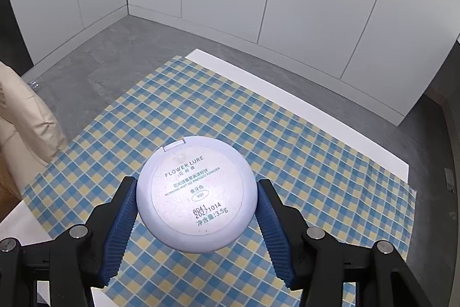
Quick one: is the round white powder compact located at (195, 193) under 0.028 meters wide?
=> No
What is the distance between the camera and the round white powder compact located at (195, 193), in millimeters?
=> 106 millimeters
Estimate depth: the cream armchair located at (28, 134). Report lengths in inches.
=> 14.5 inches
